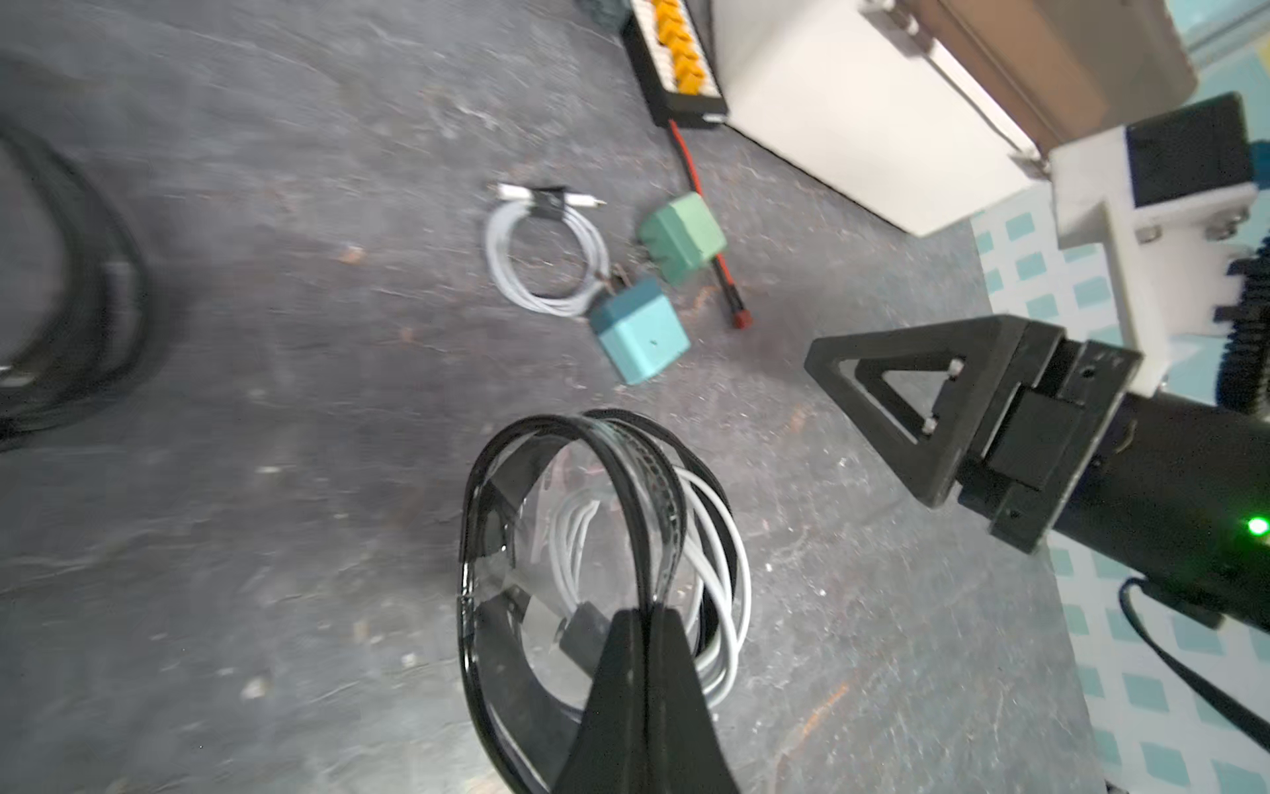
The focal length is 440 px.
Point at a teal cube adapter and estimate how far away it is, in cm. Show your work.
Pixel: (637, 326)
Opposite edges: (618, 293), (661, 371)
Size in the image = √((661 - 618)² + (371 - 293)²) = 89 px
Actual size ≈ 4.6 cm
Distance = focal length · actual size / size in the image = 440 · 4.6 / 89 = 22.7 cm
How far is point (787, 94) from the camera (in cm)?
33.4
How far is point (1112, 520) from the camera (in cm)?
14.5
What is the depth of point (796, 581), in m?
0.296
